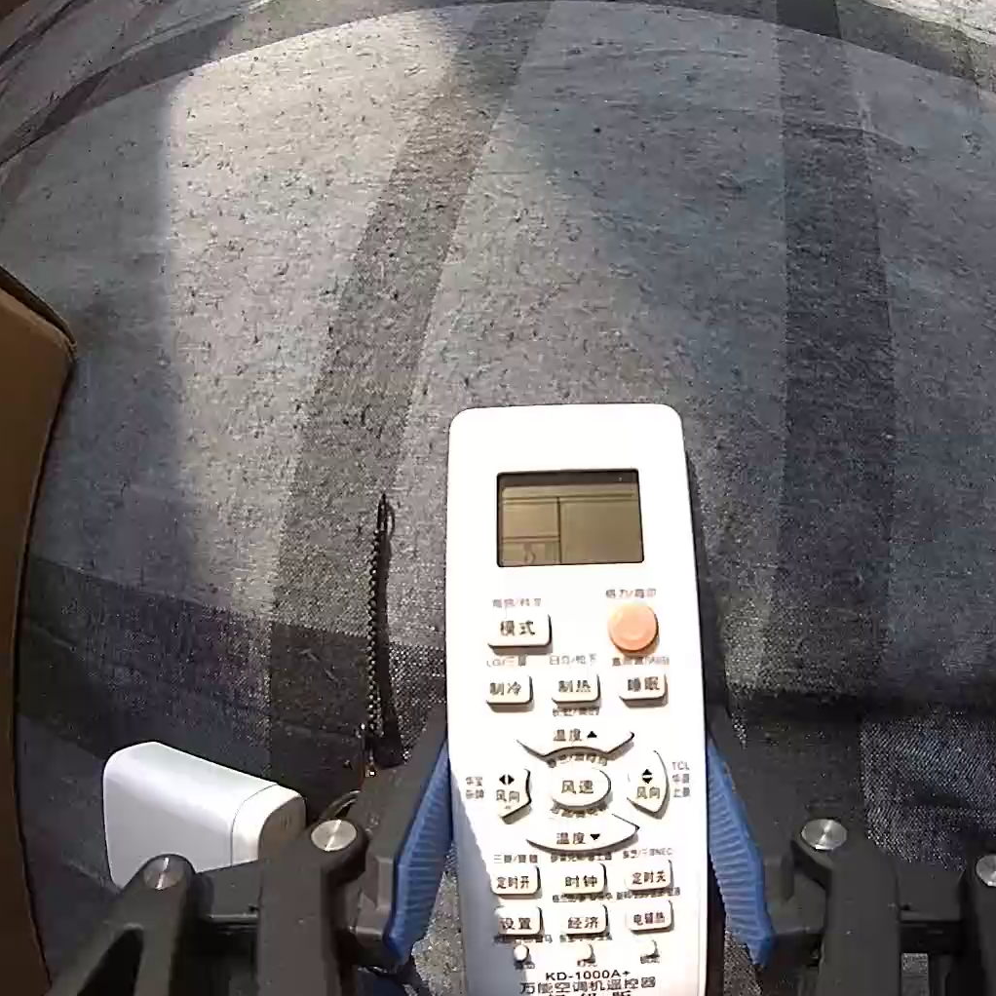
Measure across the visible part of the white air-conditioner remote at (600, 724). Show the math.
True size ≈ 4.6 cm
Edge pixels: (449, 730), (703, 720)
Size in the image = sqrt((703 - 449)^2 + (730 - 720)^2) = 254 px
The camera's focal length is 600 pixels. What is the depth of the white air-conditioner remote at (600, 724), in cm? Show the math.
Distance = focal length * true size / size in the image = 600 * 4.6 / 254 = 10.9 cm
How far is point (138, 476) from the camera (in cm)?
13.7
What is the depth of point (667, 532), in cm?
11.1
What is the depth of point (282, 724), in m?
0.127
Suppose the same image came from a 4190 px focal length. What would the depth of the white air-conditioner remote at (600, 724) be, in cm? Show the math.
Distance = focal length * true size / size in the image = 4190 * 4.6 / 254 = 75.9 cm
